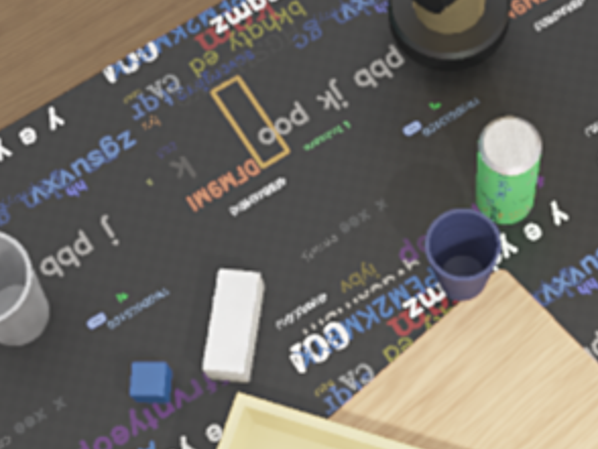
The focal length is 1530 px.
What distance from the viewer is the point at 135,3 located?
2.42 metres

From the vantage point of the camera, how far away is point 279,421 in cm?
131.8

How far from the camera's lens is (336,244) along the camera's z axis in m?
1.42

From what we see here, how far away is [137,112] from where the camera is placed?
1.49 m

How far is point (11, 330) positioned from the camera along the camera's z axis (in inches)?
53.32

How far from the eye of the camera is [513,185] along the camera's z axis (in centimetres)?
131.8

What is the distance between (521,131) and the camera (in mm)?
1300
